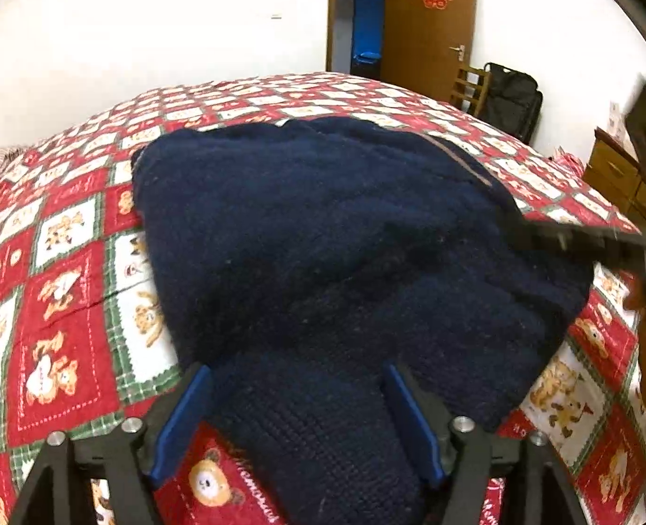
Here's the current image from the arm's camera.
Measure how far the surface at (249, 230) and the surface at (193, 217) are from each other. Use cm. 3.7
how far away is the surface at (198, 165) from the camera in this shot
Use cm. 17.2
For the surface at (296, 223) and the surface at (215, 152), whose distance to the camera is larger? surface at (215, 152)
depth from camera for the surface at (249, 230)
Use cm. 13.4
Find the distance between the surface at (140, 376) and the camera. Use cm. 11.9
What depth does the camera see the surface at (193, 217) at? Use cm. 14.3
